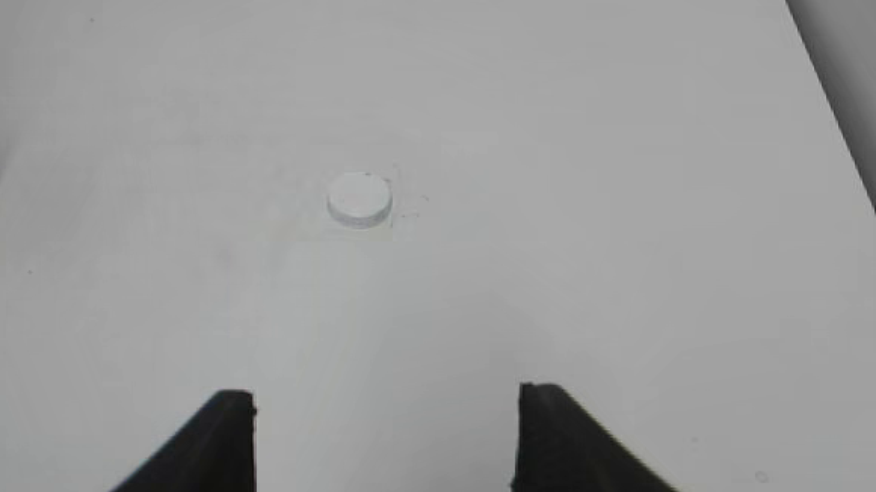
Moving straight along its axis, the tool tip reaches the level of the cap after 33 cm.
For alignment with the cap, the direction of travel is left.
